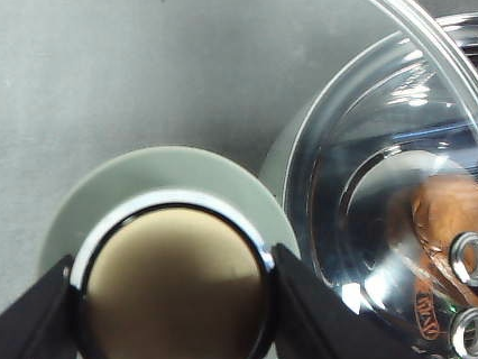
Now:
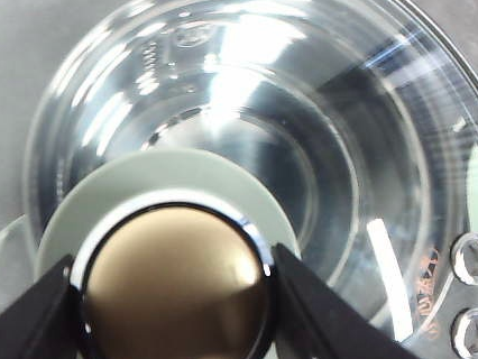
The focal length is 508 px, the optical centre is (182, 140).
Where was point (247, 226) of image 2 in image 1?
moved
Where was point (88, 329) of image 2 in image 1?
on the gripper
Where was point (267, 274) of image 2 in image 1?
moved
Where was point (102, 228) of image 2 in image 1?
moved
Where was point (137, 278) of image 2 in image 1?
moved
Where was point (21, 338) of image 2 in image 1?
on the gripper
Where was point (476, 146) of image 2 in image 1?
out of view
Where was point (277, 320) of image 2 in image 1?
on the gripper
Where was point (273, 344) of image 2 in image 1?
on the gripper
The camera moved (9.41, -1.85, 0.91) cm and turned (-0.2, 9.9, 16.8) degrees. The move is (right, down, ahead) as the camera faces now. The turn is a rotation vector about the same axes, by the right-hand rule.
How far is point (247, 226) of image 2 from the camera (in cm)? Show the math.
In image 1: it moved, so can't triangulate
Depth: about 11.1 cm
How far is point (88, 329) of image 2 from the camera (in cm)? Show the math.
In image 1: it moves with the camera, so can't triangulate
Depth: about 8.7 cm
